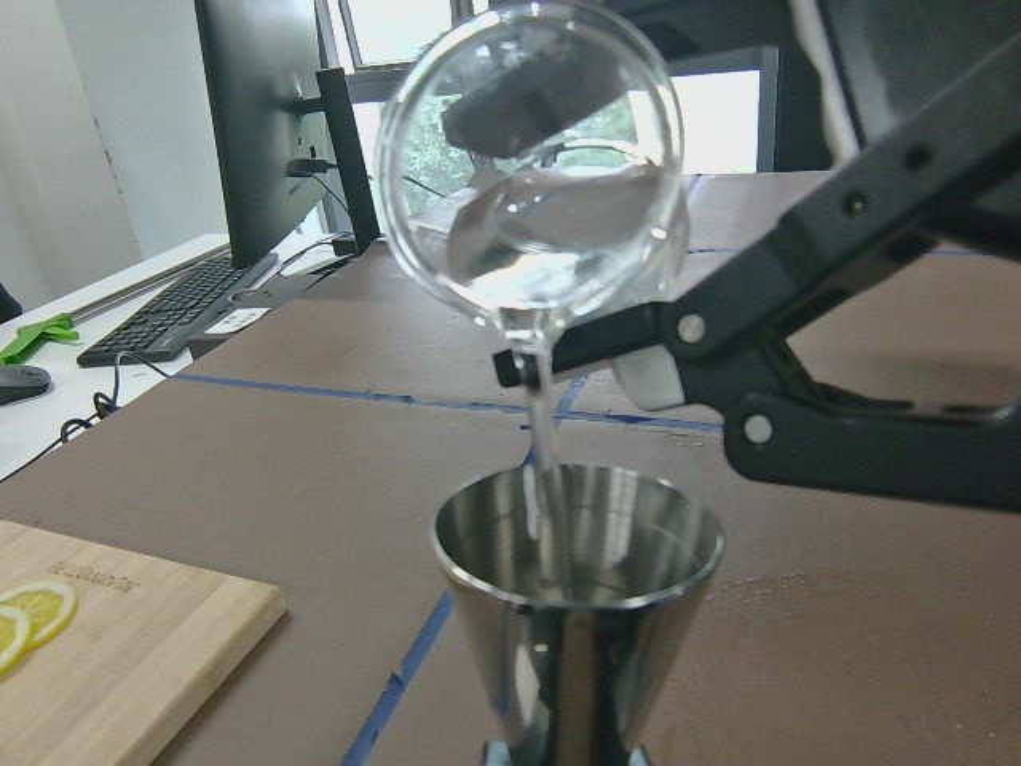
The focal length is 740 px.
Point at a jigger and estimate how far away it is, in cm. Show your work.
Location: (571, 671)
Opposite edges: (460, 615), (691, 615)
Span in pixels = 691 - 460 = 231 px
Physical span ≈ 4.2 cm
Distance from the camera = focal length × physical span / span in pixels = 740 × 4.2 / 231 = 13.5 cm
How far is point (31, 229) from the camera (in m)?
2.252
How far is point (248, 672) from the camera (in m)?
0.381
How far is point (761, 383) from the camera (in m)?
0.130
